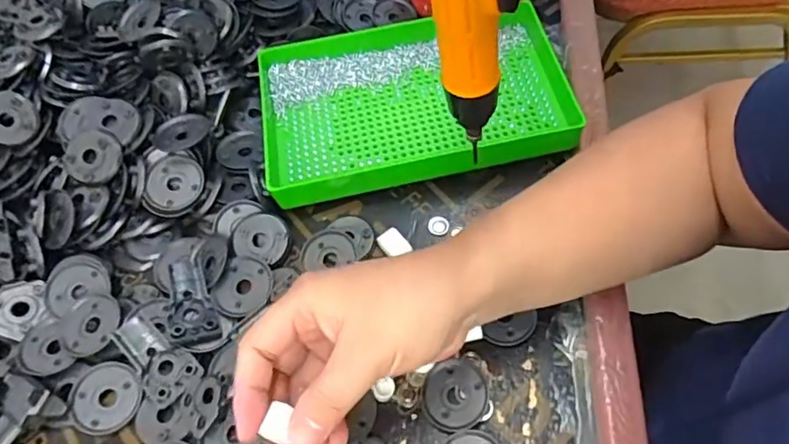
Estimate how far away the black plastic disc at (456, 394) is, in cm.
36.6
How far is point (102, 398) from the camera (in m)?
0.373
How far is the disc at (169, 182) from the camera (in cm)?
43.6
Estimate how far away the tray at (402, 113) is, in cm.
47.9
